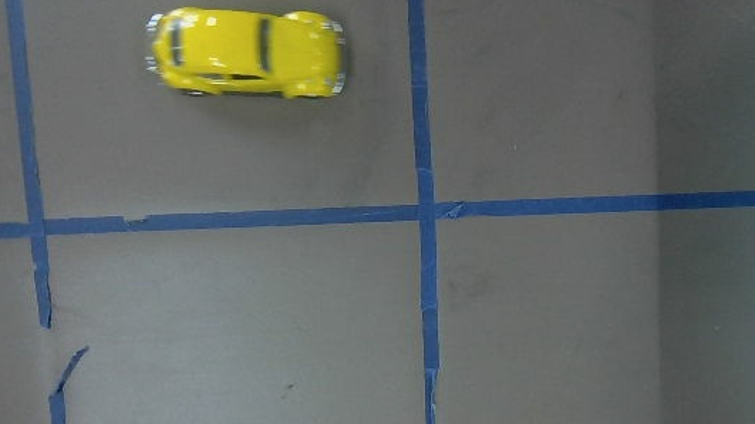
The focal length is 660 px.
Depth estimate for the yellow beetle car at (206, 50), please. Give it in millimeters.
About 374 mm
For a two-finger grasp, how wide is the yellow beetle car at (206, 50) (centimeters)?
About 4 cm
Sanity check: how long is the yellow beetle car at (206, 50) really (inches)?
About 4 in
